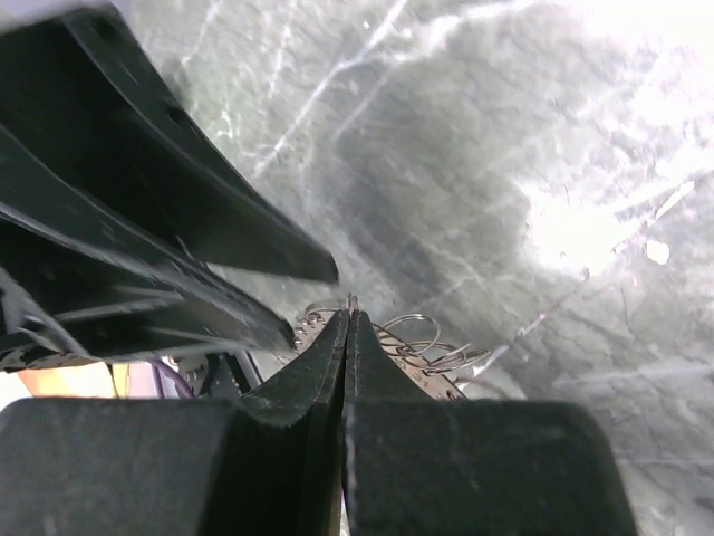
Estimate depth: the surface at x=346, y=214.
A) 0.38 metres
B) 0.62 metres
C) 0.24 metres
C) 0.24 metres
How far off is the surface at x=218, y=91 from whoever took this picture?
A) 0.33 metres
B) 0.62 metres
A) 0.33 metres
Checking: how far is the surface at x=132, y=201 from the surface at x=28, y=105?
A) 0.04 metres
B) 0.07 metres
C) 0.03 metres
D) 0.02 metres
A) 0.04 metres
What's the range from the camera to the surface at x=132, y=201?
A) 0.10 metres
B) 0.17 metres
B) 0.17 metres
From the camera, how far is the surface at x=369, y=188?
A) 0.84 metres
B) 0.54 metres
C) 0.35 metres
D) 0.22 metres
D) 0.22 metres
Depth reading at the surface at x=70, y=270?
A) 0.28 metres
B) 0.15 metres
B) 0.15 metres
